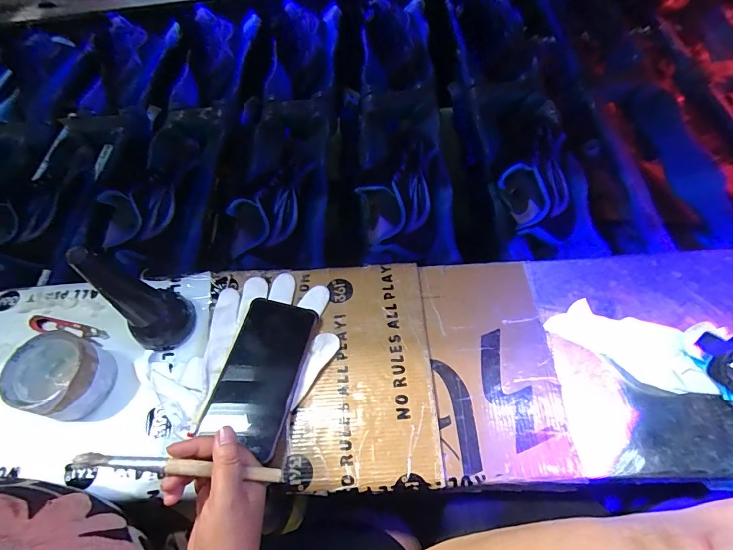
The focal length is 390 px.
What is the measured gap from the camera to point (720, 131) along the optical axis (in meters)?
0.755

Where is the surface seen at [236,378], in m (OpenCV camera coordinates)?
(-0.133, 0.107, 0.395)

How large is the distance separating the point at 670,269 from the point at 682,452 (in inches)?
8.20

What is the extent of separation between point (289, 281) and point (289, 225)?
0.356ft

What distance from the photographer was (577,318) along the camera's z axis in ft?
1.423

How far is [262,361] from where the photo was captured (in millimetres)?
404

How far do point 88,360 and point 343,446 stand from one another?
27.9cm

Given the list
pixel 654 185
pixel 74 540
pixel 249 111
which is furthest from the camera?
pixel 249 111

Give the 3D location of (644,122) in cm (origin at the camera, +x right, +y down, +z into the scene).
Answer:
(48.7, -26.7, 69.7)

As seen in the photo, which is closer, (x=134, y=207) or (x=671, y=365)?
(x=671, y=365)

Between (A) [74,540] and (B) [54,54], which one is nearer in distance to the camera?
(A) [74,540]

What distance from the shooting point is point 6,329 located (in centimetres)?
47.9

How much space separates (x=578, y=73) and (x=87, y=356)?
0.872 meters

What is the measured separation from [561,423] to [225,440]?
0.311 metres

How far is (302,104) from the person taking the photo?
0.747 metres

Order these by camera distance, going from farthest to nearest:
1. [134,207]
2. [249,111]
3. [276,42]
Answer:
[249,111], [276,42], [134,207]

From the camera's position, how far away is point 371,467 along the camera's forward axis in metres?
0.368

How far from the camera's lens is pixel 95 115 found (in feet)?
2.629

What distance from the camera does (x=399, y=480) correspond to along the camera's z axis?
360 mm

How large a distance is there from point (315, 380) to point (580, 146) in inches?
27.04

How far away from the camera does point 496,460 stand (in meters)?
0.364

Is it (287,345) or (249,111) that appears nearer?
(287,345)

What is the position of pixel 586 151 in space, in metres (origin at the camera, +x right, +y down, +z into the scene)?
(0.423, -0.236, 0.760)
